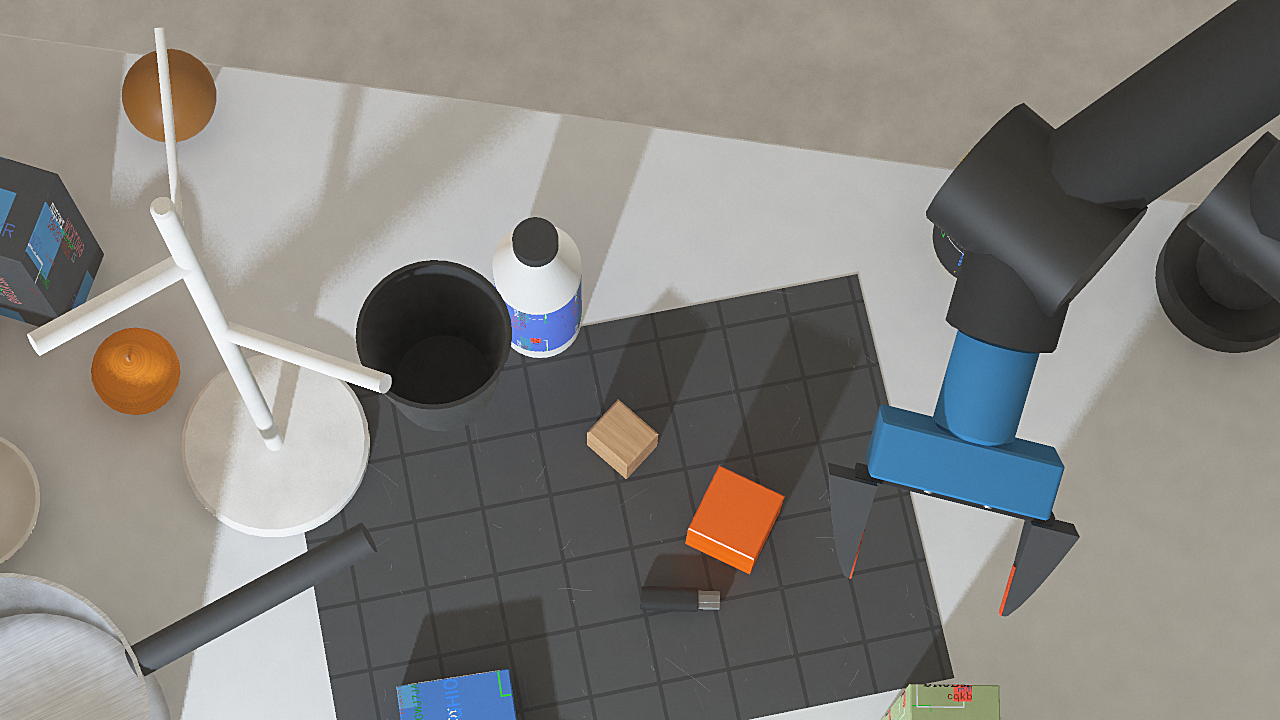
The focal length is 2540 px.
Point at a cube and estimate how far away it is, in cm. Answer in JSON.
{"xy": [734, 519], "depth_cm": 171.6}
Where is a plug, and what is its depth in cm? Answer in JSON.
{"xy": [678, 599], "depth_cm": 173.6}
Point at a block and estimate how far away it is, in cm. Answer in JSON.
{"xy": [622, 439], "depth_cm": 174.2}
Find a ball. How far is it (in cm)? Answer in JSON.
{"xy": [185, 94], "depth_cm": 178.2}
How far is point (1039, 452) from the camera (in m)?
1.402
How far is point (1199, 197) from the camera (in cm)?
258.2
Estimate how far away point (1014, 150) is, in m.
1.344
